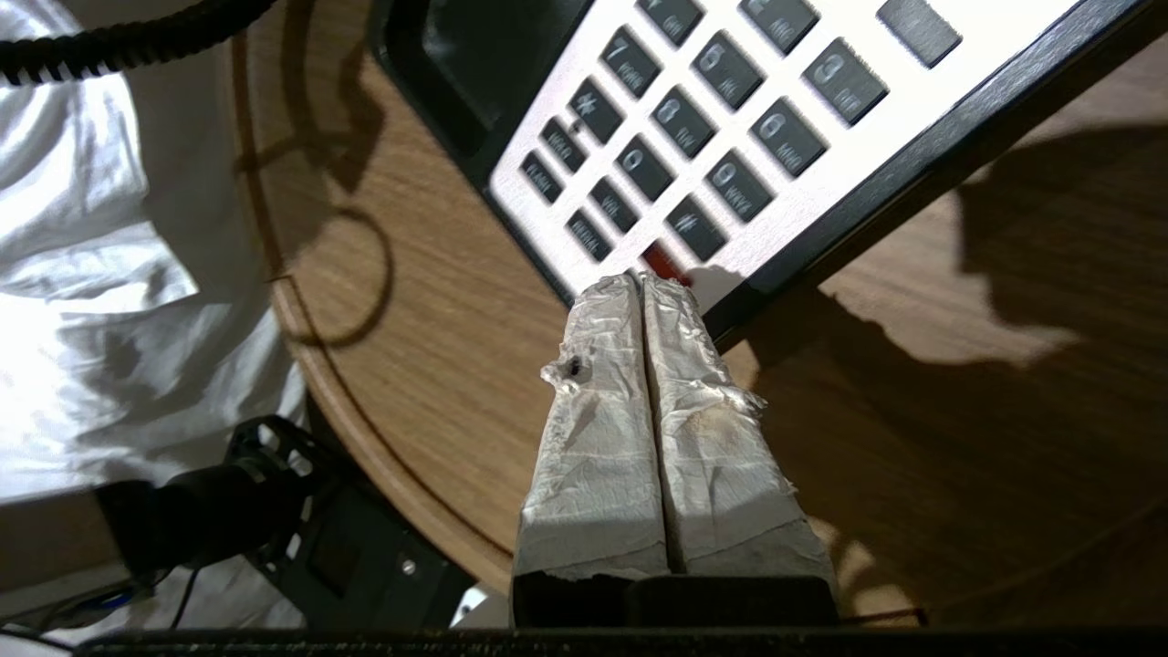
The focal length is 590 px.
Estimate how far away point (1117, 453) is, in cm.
13.4
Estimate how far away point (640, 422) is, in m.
0.088
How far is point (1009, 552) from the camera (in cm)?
15.1
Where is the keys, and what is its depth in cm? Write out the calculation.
Location: (693, 119)
Edges: (663, 100), (703, 146)
Span in pixels = √((703 − 663)² + (146 − 100)²) = 61 px
Actual span ≈ 1.5 cm
Distance from the camera = focal length × actual span / span in pixels = 590 × 1.5 / 61 = 14.5 cm
